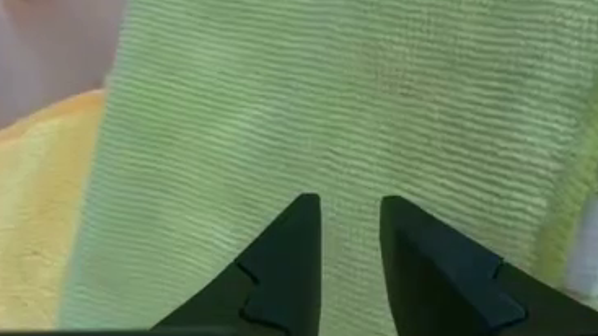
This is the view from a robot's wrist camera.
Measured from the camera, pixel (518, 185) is 11.4 centimetres away.
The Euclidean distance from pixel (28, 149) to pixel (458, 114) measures 15.1 centimetres.
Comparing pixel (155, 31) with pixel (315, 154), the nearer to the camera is pixel (315, 154).
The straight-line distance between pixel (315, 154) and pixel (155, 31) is 6.5 centimetres.
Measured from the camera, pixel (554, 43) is 11.0 centimetres away.
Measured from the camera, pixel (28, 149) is 19.0 centimetres away.
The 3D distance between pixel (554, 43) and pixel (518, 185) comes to 3.2 centimetres.
